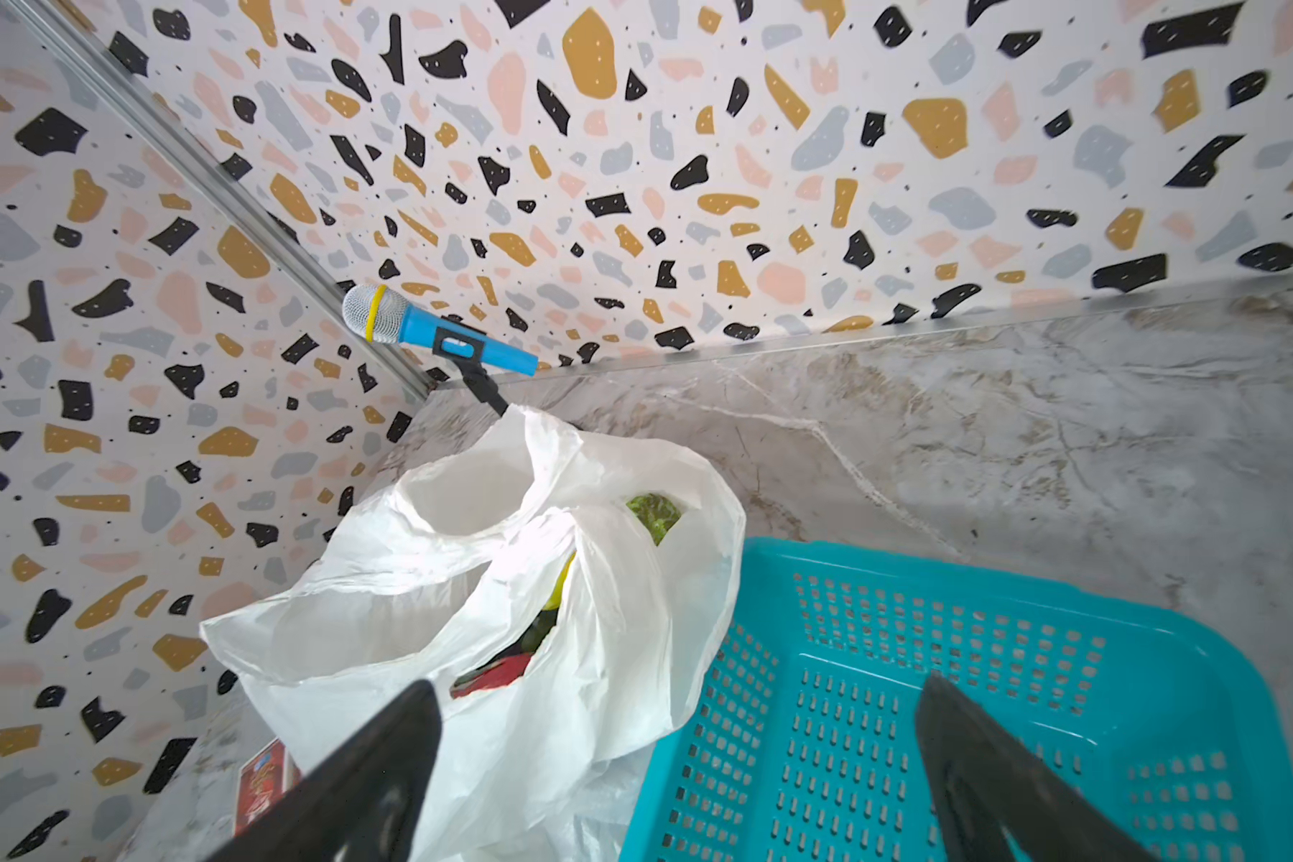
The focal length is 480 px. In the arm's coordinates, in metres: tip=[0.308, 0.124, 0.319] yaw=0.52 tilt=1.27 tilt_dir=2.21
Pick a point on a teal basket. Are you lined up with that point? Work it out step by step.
Teal basket: at (1118, 687)
Where the gripper would land if lowered vertically: (859, 857)
Offset right in the picture: about 0.155 m
Offset up in the picture: about 0.055 m
Picture right, in the arm's axes = (cos(yaw), sin(yaw)) = (cos(0.52), sin(0.52)) = (0.868, 0.497)
Picture up, in the arm's axes = (-sin(yaw), cos(yaw)) = (-0.497, 0.868)
Move = offset right * picture right + offset up * picture up = 0.155 * (0.868, 0.497) + 0.055 * (-0.497, 0.868) = (0.107, 0.125) m
Goal = tip + move = (0.308, 0.124) + (0.107, 0.125) = (0.415, 0.249) m
Length of the move = sqrt(0.107^2 + 0.125^2) = 0.165 m
Lined up (within 0.02 m)? 0.165 >= 0.02, so no
